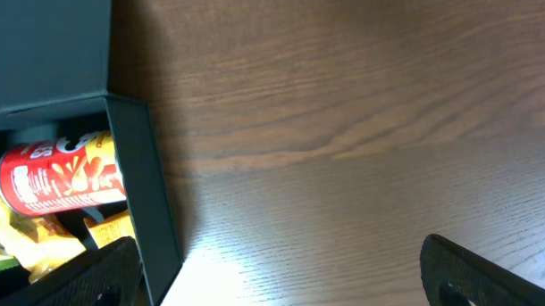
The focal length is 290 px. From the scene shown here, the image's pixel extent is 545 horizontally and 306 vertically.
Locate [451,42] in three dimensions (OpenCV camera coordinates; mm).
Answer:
(196, -121, 312)

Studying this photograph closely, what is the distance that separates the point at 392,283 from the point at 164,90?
13.00 inches

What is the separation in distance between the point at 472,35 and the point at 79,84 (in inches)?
15.08

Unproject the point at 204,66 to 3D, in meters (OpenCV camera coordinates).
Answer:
(-0.070, -0.089, 0.299)

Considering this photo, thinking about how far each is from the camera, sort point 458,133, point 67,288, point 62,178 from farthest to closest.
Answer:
point 458,133
point 62,178
point 67,288

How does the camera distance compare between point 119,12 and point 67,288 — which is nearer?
point 67,288

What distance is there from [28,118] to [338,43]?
29.3cm

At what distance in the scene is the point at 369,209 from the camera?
1.056 ft

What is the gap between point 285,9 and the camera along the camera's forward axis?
299mm

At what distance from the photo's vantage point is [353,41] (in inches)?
12.04

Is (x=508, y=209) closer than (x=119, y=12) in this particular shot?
No

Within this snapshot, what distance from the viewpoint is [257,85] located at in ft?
1.00

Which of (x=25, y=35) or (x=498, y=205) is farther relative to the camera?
(x=498, y=205)

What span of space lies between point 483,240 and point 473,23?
24.6 cm

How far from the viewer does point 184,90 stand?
0.985ft

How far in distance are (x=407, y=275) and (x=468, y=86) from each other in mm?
224

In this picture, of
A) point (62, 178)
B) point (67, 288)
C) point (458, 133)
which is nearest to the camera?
point (67, 288)

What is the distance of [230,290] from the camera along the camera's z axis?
32.0 centimetres

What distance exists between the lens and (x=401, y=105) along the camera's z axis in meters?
0.31

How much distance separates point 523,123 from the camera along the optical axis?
0.32 metres

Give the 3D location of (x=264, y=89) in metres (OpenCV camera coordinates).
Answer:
(-0.009, -0.067, 0.305)

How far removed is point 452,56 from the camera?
31.3 centimetres

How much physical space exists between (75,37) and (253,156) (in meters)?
0.18
